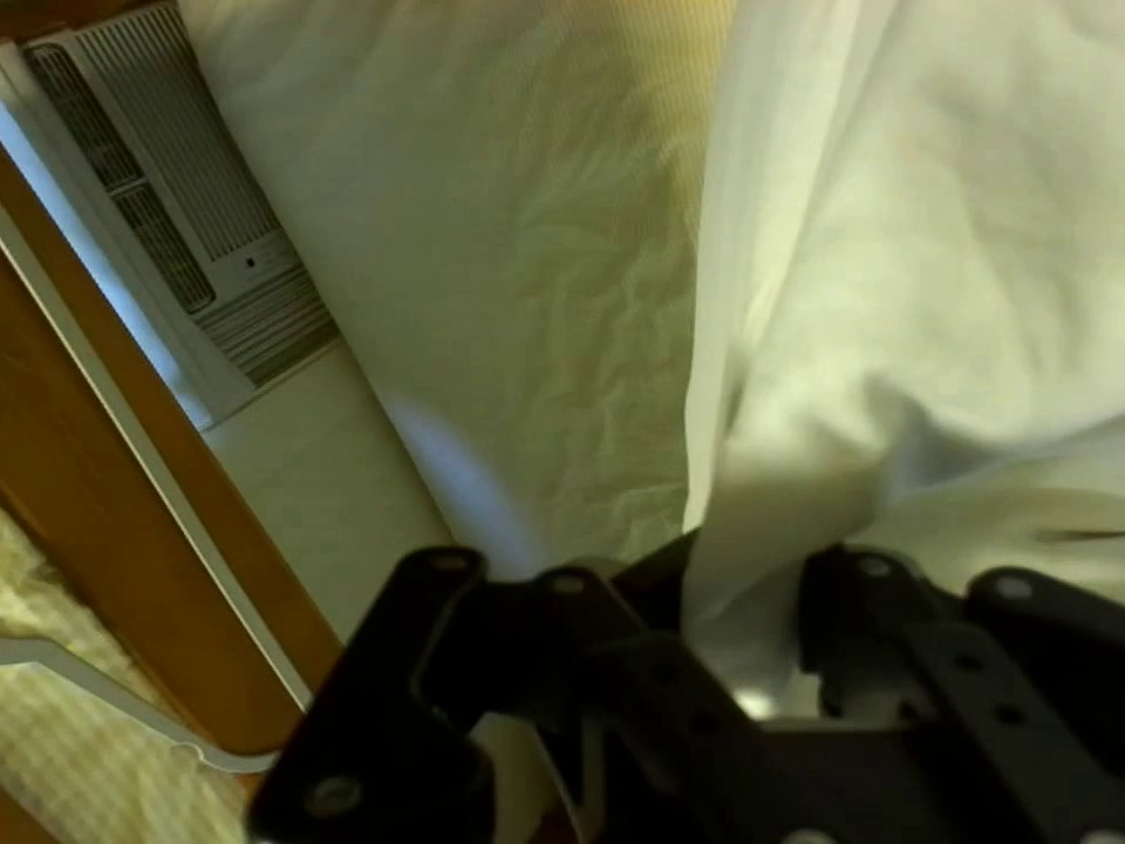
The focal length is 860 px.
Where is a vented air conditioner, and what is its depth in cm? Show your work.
Position in the image: (99, 86)
Opposite edges: (93, 241), (240, 156)
Apparent span = sqrt((240 - 93)^2 + (241 - 156)^2) = 170 px
Actual span: about 28.5 cm
Distance = focal length * actual span / apparent span = 860 * 28.5 / 170 = 144.2 cm
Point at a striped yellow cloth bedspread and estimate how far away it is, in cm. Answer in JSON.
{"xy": [114, 787], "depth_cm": 47.3}
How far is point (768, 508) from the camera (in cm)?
14.5
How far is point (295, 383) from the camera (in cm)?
158.6
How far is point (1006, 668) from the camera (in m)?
0.096
